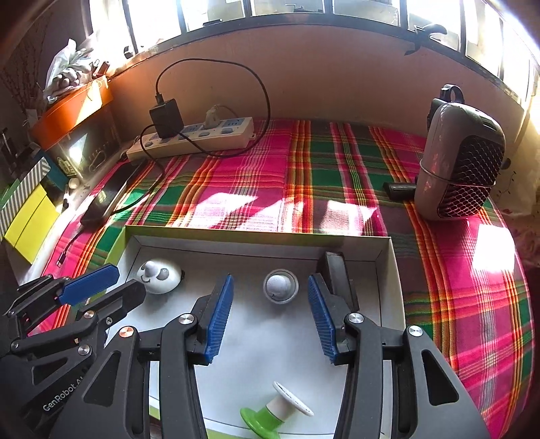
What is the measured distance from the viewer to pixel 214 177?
263mm

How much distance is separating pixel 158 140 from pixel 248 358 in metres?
0.384

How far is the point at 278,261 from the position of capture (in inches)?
6.78

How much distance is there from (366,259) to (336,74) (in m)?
0.324

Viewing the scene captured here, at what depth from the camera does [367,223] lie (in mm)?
191

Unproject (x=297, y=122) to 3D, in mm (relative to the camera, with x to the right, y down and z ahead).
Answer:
(54, -195, 354)

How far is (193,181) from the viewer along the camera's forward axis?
262mm

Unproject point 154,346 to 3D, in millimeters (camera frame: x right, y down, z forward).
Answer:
(-44, 46, 61)

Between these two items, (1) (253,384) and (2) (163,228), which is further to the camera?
(2) (163,228)

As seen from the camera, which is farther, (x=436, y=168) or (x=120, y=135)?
(x=120, y=135)

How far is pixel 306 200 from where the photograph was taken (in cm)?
21.6

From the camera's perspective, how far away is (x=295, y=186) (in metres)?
0.237

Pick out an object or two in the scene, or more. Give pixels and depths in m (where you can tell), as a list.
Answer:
- white knob (281, 286): 0.129 m
- green-and-white spool (275, 410)
- plaid counter (338, 169): 0.253 m

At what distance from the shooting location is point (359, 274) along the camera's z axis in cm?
15.7

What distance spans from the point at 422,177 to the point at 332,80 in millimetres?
251

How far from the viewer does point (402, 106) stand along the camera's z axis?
286 mm

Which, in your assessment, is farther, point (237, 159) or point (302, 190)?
point (237, 159)

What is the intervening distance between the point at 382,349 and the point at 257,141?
31.8 cm
